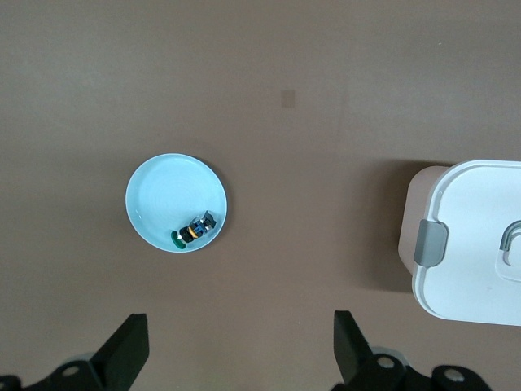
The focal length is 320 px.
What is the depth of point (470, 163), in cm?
41.1
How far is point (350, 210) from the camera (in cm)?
58.0
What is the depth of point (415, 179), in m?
0.53
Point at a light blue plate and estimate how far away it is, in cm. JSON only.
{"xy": [172, 187], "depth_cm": 57.9}
